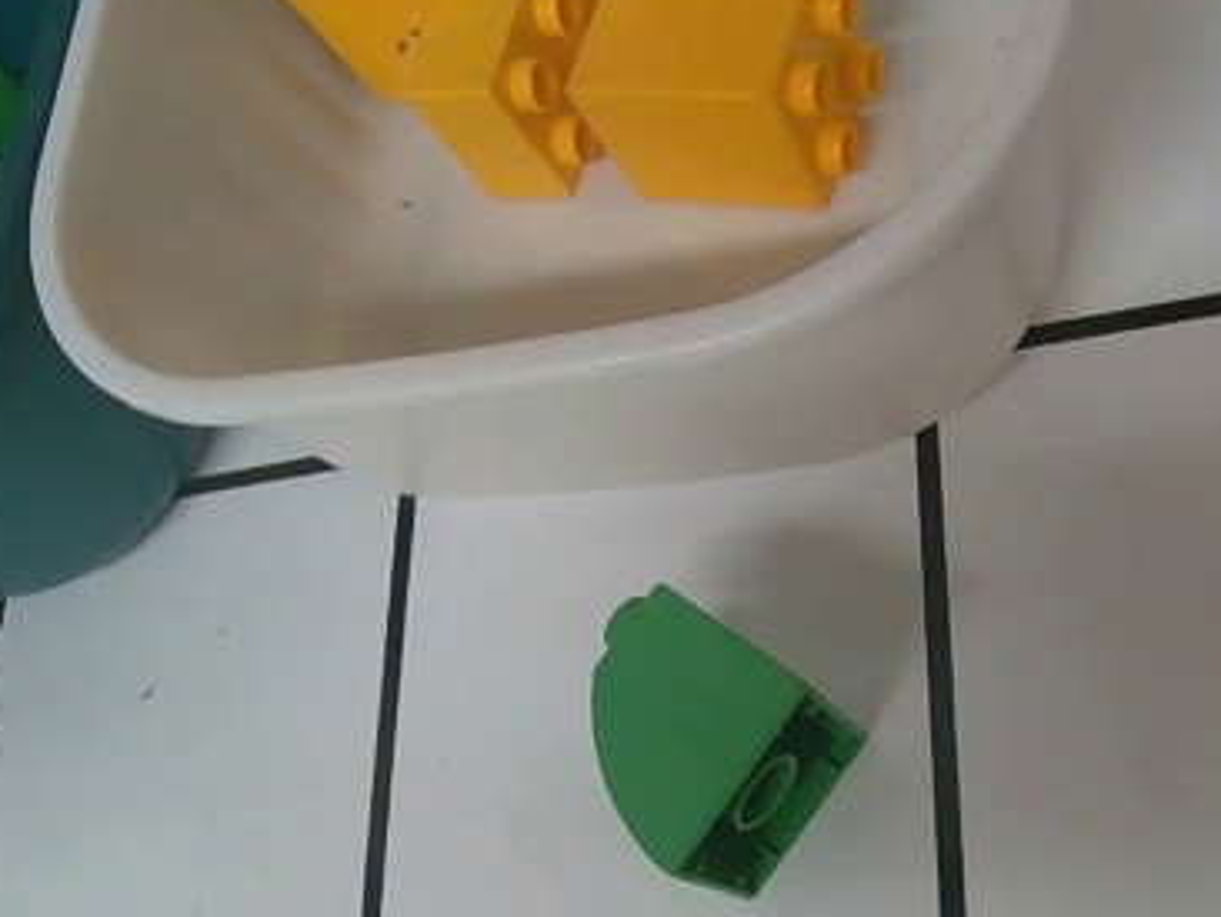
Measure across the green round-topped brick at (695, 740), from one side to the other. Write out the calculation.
True span: about 3.0 cm
Edge pixels: (630, 832), (760, 650)
Apparent span = sqrt((760 - 630)^2 + (832 - 650)^2) = 224 px
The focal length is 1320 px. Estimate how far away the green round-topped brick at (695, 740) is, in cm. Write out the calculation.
Distance from the camera = focal length * true span / apparent span = 1320 * 3.0 / 224 = 17.7 cm
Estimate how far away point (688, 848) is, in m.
0.175
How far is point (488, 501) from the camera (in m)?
0.240
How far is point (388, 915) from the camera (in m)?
0.222
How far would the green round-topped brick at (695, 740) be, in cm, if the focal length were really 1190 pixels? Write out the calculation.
Distance from the camera = focal length * true span / apparent span = 1190 * 3.0 / 224 = 15.9 cm
